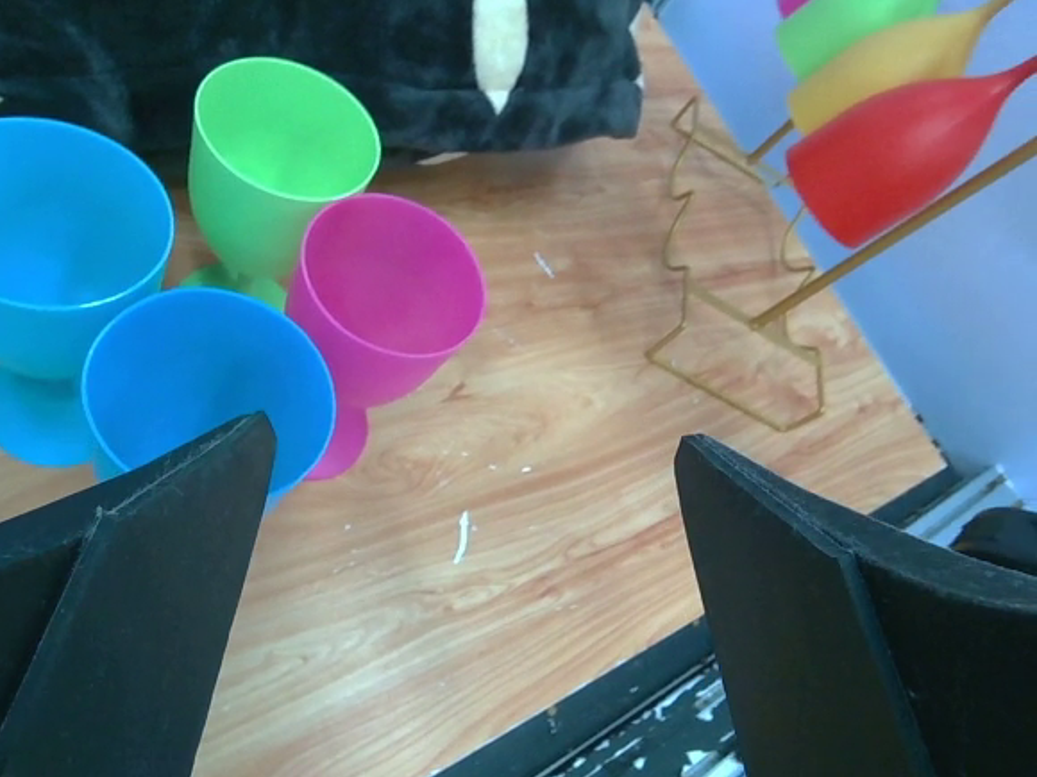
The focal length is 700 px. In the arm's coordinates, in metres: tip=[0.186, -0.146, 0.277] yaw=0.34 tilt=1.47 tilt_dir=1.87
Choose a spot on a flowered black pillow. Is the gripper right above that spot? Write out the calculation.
Flowered black pillow: at (478, 36)
Going straight down, the gripper lands at: (253, 653)
Offset right in the picture ≈ 0.037 m
Offset up in the picture ≈ 0.314 m
Picture right, in the arm's axes = (cos(yaw), sin(yaw)) = (cos(0.34), sin(0.34)) = (0.943, 0.333)
Picture up, in the arm's axes = (-sin(yaw), cos(yaw)) = (-0.333, 0.943)
Move = offset right * picture right + offset up * picture up = 0.037 * (0.943, 0.333) + 0.314 * (-0.333, 0.943) = (-0.070, 0.308) m
Goal = tip + move = (0.186, -0.146) + (-0.070, 0.308) = (0.116, 0.162) m
Length of the move = sqrt((-0.070)^2 + 0.308^2) = 0.316 m
Lined up (within 0.02 m)? 0.316 >= 0.02, so no
